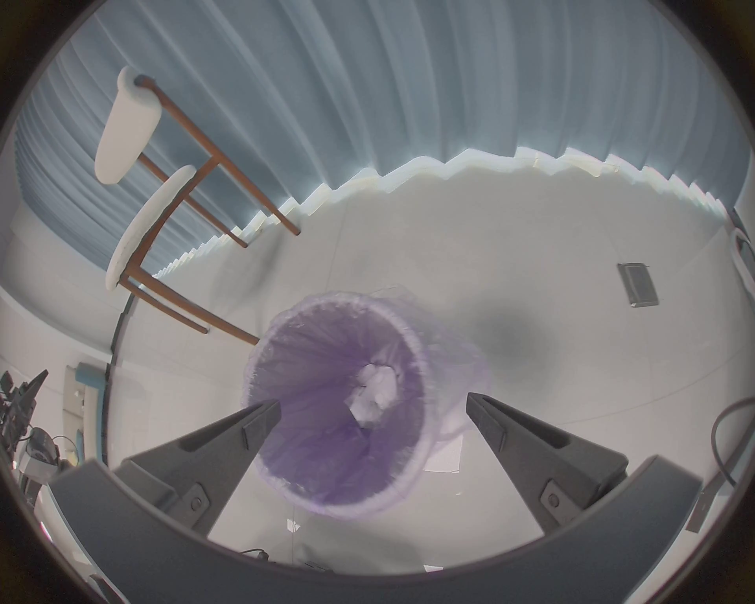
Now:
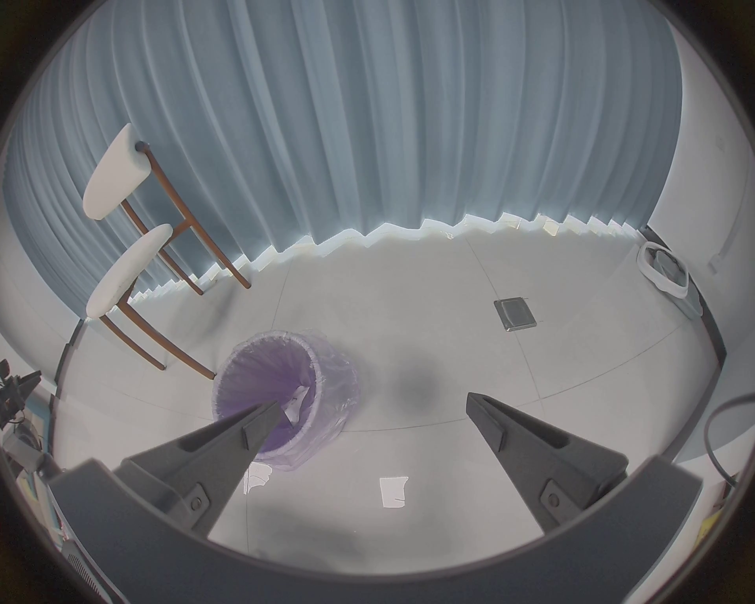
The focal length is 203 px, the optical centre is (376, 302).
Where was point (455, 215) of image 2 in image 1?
[559, 145]
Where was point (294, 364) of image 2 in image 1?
[367, 343]
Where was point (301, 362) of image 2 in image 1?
[380, 341]
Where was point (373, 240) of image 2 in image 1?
[453, 170]
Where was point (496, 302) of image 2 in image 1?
[619, 265]
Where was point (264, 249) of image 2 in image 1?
[315, 188]
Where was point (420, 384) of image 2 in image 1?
[531, 369]
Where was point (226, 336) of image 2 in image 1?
[273, 293]
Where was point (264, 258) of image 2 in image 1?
[315, 198]
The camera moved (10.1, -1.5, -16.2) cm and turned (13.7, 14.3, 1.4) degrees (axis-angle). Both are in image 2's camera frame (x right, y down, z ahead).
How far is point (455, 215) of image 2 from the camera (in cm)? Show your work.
In image 1: (559, 145)
Lens distortion: too large to triangulate
Depth by eye ≈ 78.6 cm
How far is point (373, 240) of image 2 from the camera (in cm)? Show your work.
In image 1: (453, 170)
Lens distortion: too large to triangulate
Depth by eye ≈ 90.2 cm
